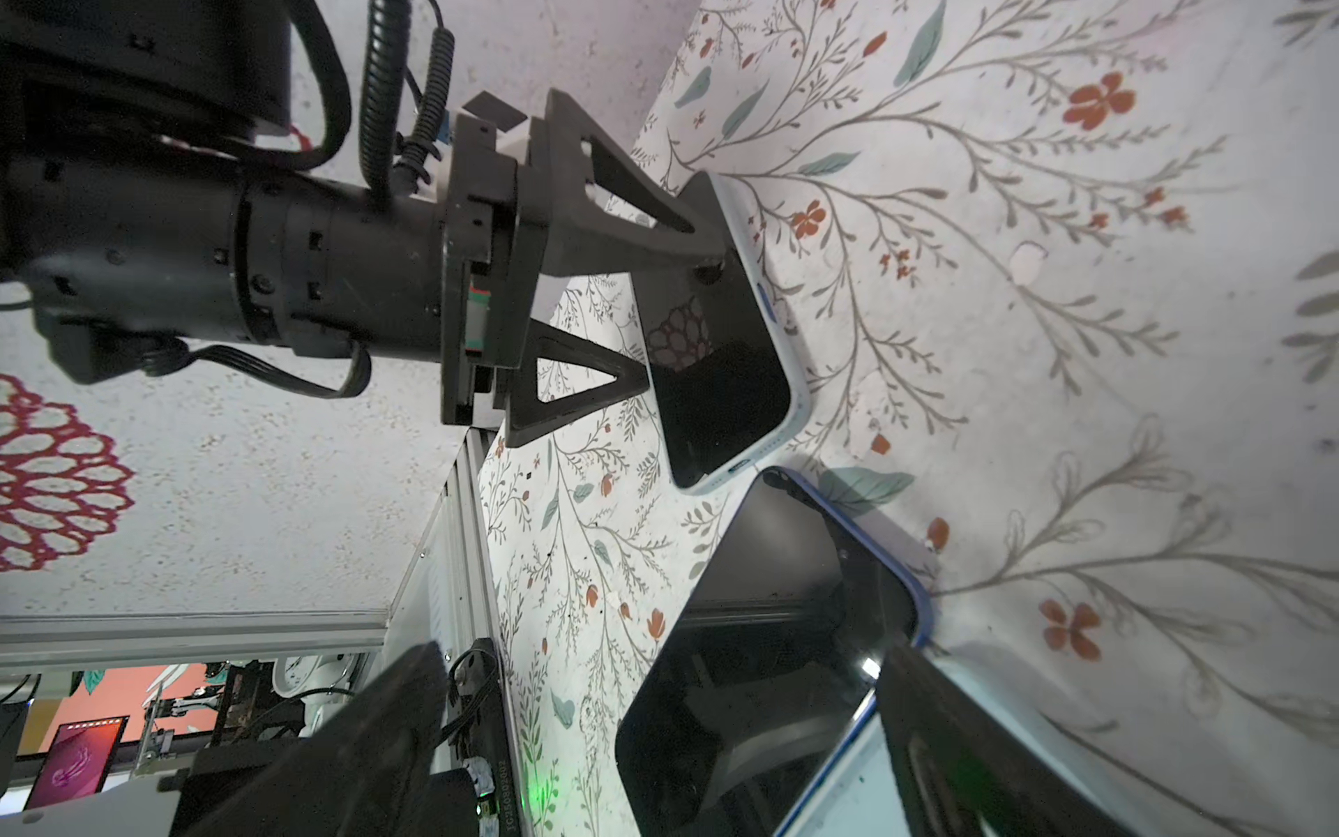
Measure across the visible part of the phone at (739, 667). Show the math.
Physical size ≈ 7.2 cm
Opposite edges: (678, 620), (841, 747)
Apparent size = √((841 − 678)² + (747 − 620)²) = 207 px
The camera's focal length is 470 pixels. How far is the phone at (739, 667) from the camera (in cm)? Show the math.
Distance from the camera = focal length × physical size / apparent size = 470 × 7.2 / 207 = 16.3 cm
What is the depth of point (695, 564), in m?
0.20
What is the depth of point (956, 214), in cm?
14.9
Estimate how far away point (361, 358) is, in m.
0.16
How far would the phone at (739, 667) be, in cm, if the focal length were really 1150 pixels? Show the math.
Distance from the camera = focal length × physical size / apparent size = 1150 × 7.2 / 207 = 40.0 cm
